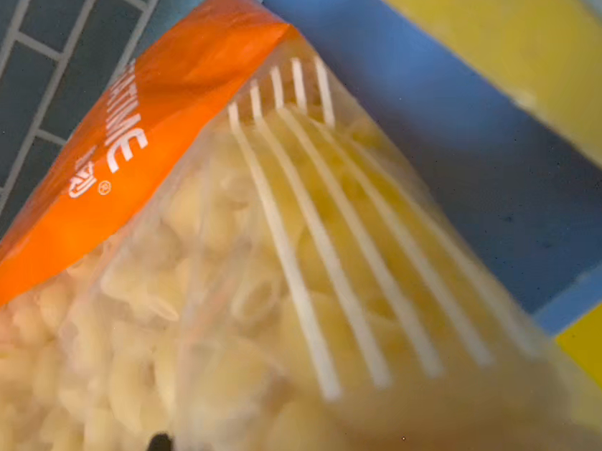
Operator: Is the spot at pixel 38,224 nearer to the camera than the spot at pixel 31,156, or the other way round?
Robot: The spot at pixel 38,224
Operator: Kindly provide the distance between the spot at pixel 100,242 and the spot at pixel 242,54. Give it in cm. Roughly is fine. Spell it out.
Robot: Eight centimetres
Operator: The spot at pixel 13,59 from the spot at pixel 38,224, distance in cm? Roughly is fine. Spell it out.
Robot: Twenty-three centimetres
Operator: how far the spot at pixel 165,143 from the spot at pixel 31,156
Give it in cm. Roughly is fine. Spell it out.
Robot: Twenty-nine centimetres
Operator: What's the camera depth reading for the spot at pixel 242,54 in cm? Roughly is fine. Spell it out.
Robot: Fifteen centimetres
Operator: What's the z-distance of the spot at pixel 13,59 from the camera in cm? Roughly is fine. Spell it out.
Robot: Thirty-two centimetres
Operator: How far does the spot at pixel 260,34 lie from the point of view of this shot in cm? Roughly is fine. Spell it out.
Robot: Sixteen centimetres
